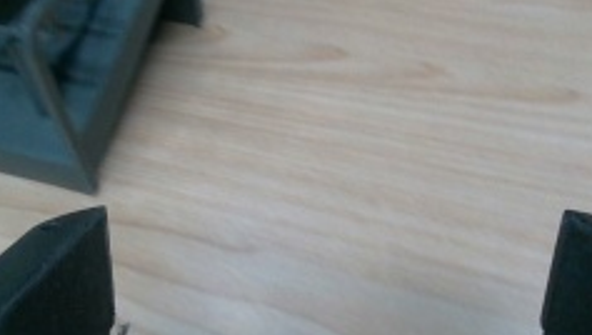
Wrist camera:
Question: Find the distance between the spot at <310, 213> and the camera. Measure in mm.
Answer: 165

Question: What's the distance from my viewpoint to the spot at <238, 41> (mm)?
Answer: 221

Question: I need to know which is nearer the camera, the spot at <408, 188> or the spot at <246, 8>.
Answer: spot at <408, 188>

